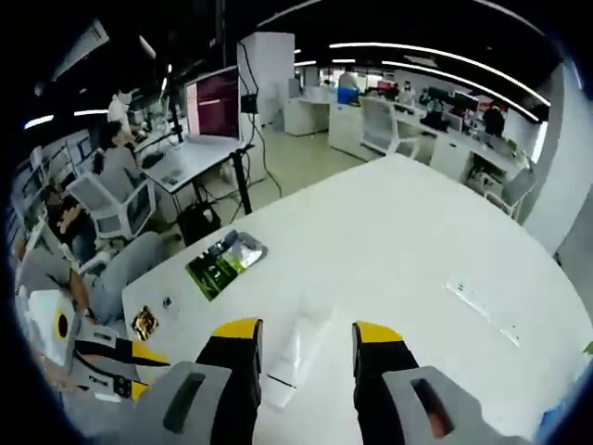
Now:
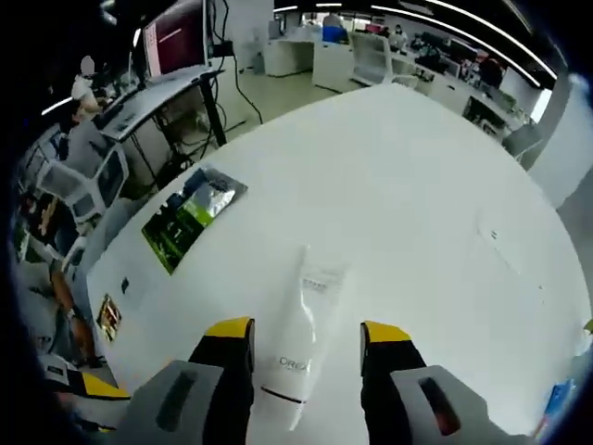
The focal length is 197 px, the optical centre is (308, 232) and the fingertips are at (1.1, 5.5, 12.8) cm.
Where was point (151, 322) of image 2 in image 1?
[188, 332]
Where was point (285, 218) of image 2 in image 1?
[296, 273]
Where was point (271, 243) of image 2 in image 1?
[285, 289]
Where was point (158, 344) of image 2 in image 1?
[191, 348]
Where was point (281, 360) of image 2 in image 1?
[282, 357]
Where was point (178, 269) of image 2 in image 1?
[216, 299]
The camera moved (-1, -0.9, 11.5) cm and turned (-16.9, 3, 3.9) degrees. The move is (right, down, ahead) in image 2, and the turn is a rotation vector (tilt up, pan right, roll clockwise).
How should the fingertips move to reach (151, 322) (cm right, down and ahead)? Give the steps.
Match in image 1: (188, 332)
Lens distortion: too large to triangulate
Depth ≈ 16.4 cm
Right of the camera ≈ -19.4 cm
Down from the camera ≈ 11.1 cm
Offset = (right, down, depth) - fingertips = (-19.4, 11.1, 16.4) - (1.1, 5.5, 12.8) = (-20.5, 5.6, 3.6) cm
Between the fingers? no
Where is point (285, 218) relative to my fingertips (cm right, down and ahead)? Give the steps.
Match in image 1: (296, 273)
Lens distortion: small
With the camera's turn undone = (296, 273) rotated by (16.9, -3, -3.9) degrees = (287, 215)
Shift in y = 215 - 218 = -3 px, too small to triangulate
Depth ≈ 23.7 cm
Right of the camera = (x - centre x) · depth / focal length = (285 - 308) · 23.7 / 197 = -2.8 cm
Down from the camera = (y - centre y) · depth / focal length = (218 - 232) · 23.7 / 197 = -1.7 cm
Offset = (right, down, depth) - fingertips = (-2.8, -1.7, 23.7) - (1.1, 5.5, 12.8) = (-3.9, -7.2, 10.9) cm
Between the fingers? no
